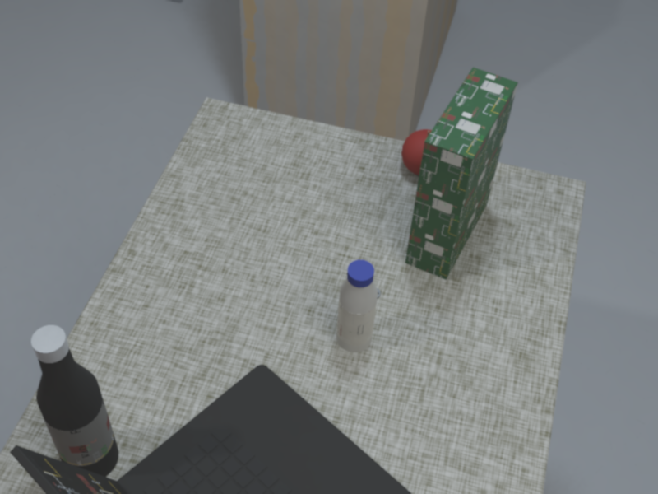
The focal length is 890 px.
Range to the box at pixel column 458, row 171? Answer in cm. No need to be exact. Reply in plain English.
The box at pixel column 458, row 171 appears at a camera distance of 101 cm.

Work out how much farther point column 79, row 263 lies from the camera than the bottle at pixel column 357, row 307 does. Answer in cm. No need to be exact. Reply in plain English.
The distance from the camera to point column 79, row 263 exceeds that to the bottle at pixel column 357, row 307 by 119 cm.

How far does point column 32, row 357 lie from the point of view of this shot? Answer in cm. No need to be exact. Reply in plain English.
Measured from the camera, point column 32, row 357 is 202 cm away.

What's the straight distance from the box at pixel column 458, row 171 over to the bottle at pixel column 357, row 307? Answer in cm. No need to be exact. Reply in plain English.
The estimated distance from the bottle at pixel column 357, row 307 to the box at pixel column 458, row 171 is 19 cm.

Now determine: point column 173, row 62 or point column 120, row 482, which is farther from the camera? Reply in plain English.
Checking point column 173, row 62 against point column 120, row 482, the farther from the camera turns out to be point column 173, row 62.

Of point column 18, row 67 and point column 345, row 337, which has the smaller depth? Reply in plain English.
Measured from the camera, the closer of point column 18, row 67 and point column 345, row 337 is point column 345, row 337.

